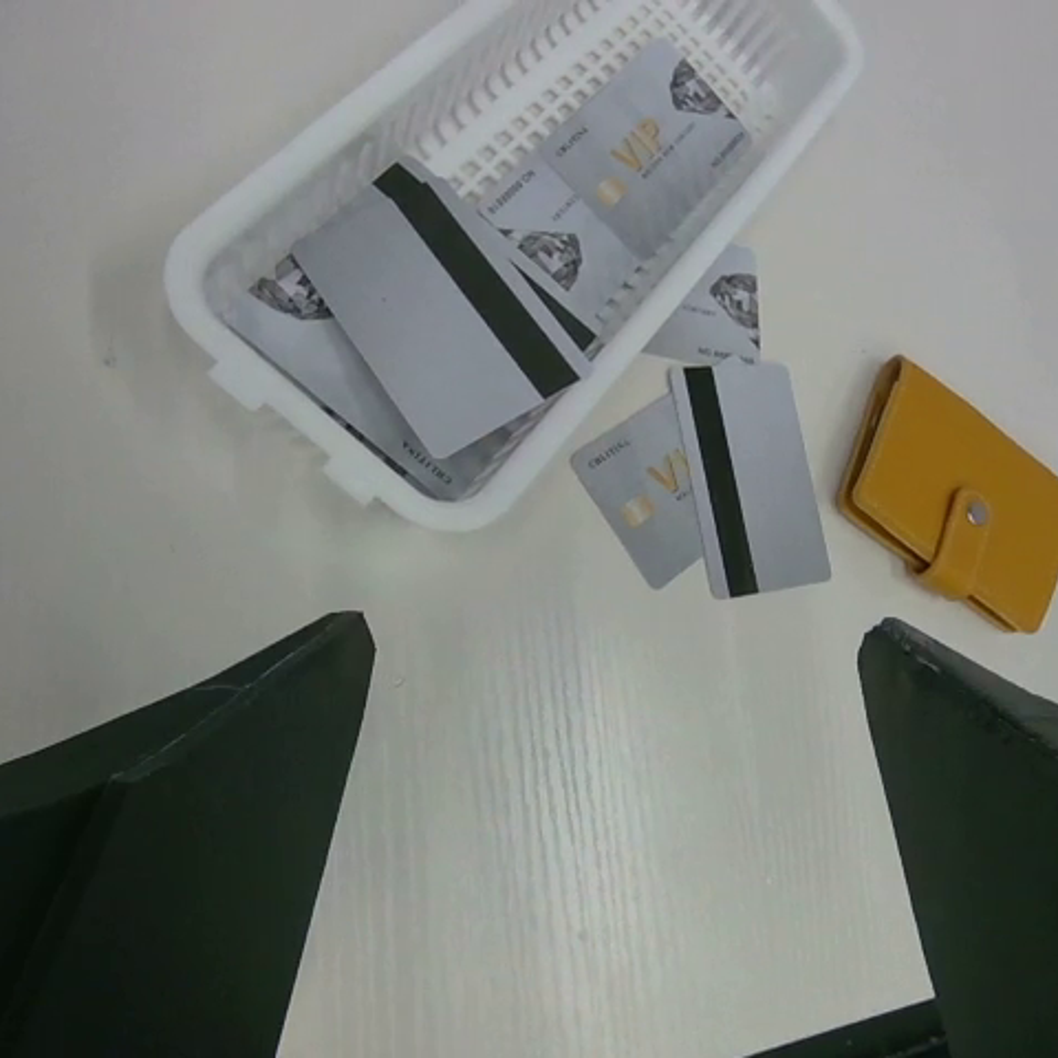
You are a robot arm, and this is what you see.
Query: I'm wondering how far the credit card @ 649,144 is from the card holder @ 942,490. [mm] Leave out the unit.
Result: 173
